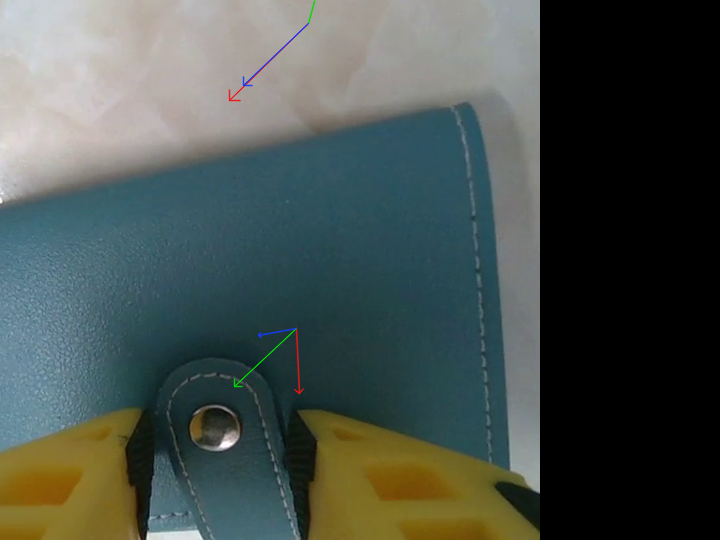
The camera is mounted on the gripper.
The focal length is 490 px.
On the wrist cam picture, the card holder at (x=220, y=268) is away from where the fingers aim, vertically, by 3.2 cm up.
